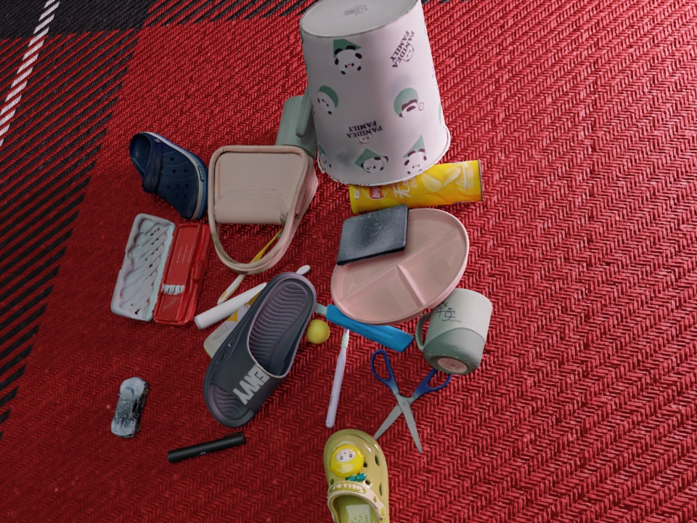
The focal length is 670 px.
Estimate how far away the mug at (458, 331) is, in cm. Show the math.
Edge pixels: (455, 288), (455, 374)
Real span across the line of sight ≈ 12.7 cm
Apparent span = 374 − 288 = 86 px
Depth = focal length × real span / apparent span = 670 × 12.7 / 86 = 98.9 cm
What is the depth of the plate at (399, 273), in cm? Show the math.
Edge pixels: (345, 315), (464, 226)
Real span across the line of sight ≈ 23.2 cm
Apparent span = √((464 − 345)² + (315 − 226)²) = 149 px
Depth = focal length × real span / apparent span = 670 × 23.2 / 149 = 104.3 cm
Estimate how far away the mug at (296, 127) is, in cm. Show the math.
Edge pixels: (306, 87), (293, 146)
Real span across the line of sight ≈ 11.0 cm
Apparent span = √((306 − 293)² + (146 − 87)²) = 60 px
Depth = focal length × real span / apparent span = 670 × 11.0 / 60 = 122.8 cm
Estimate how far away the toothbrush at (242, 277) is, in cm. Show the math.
Edge pixels: (283, 229), (218, 304)
Real span across the line of sight ≈ 17.6 cm
Apparent span = √((283 − 218)² + (304 − 229)²) = 99 px
Depth = focal length × real span / apparent span = 670 × 17.6 / 99 = 119.1 cm
